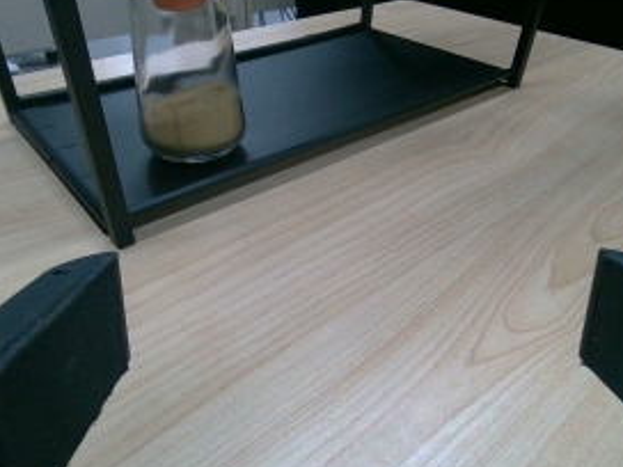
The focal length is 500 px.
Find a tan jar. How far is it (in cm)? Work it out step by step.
Position in the image: (184, 62)
Endpoints: (133, 68), (233, 56)
Size in the image = √((233 − 133)² + (68 − 56)²) = 101 px
Actual size ≈ 6.3 cm
Distance from the camera = focal length × actual size / size in the image = 500 × 6.3 / 101 = 31.2 cm
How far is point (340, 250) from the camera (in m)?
0.297
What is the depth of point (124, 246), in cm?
29.2
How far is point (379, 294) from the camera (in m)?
0.268
